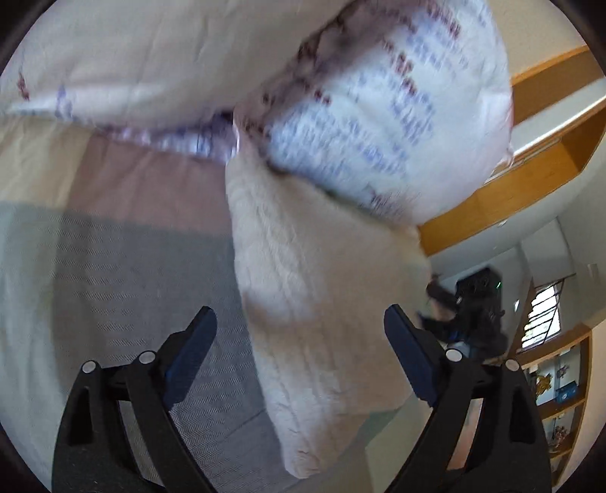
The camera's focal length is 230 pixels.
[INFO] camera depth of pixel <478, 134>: 20 centimeters
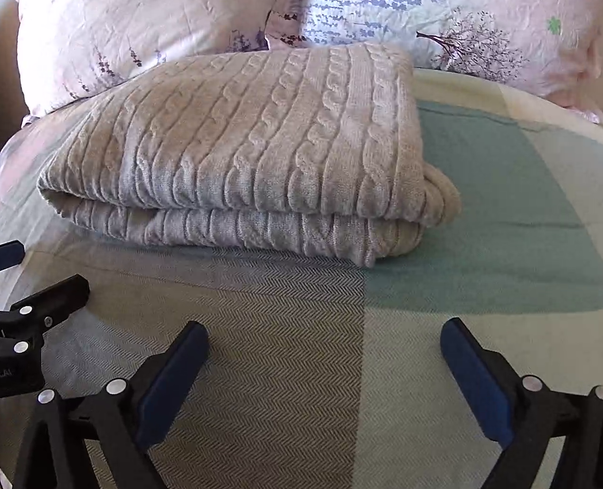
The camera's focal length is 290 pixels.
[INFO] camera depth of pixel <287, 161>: 12 centimeters
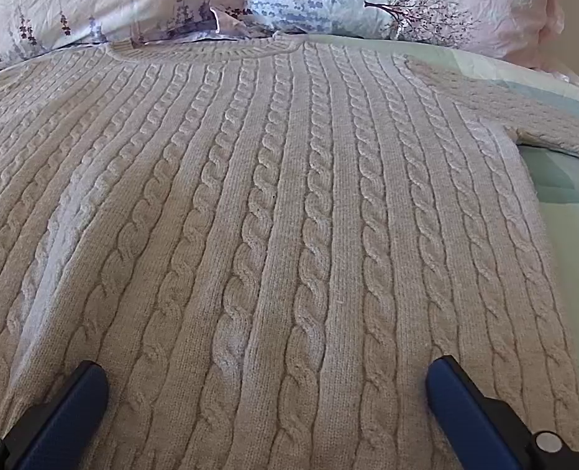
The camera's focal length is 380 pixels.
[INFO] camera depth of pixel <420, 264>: 14 centimeters
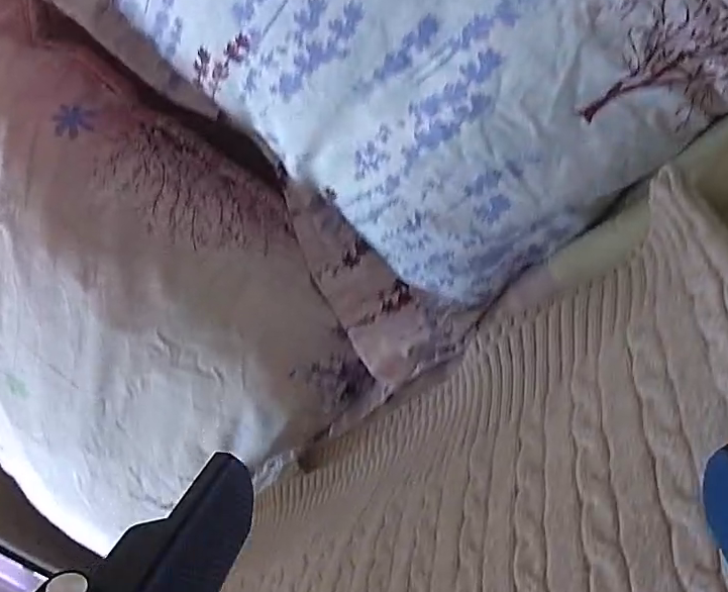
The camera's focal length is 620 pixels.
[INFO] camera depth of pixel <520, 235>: 26 centimeters
